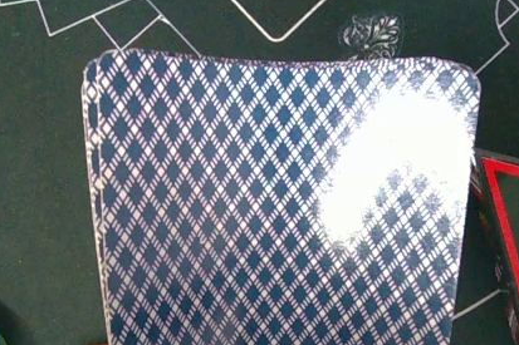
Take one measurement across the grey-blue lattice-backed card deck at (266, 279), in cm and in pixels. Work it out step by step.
True span: about 5.3 cm
Opposite edges: (102, 278), (455, 281)
Span in pixels = sqrt((455 - 102)^2 + (281 - 278)^2) = 353 px
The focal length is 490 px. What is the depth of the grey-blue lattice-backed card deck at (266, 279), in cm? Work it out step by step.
Distance from the camera = focal length * true span / span in pixels = 490 * 5.3 / 353 = 7.4 cm
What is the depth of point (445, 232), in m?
0.07
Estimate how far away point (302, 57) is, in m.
0.16
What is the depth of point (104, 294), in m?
0.07
